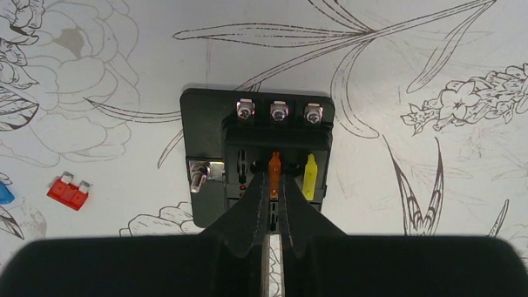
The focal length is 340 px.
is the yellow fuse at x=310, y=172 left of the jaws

No.

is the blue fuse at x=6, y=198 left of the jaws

Yes.

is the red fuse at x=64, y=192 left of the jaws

Yes.

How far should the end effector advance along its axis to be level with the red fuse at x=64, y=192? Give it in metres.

0.017 m.

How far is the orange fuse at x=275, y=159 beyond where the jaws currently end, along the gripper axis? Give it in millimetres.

About 7 mm, forward only.

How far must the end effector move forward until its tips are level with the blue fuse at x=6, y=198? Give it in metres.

The blue fuse at x=6, y=198: 0.017 m.

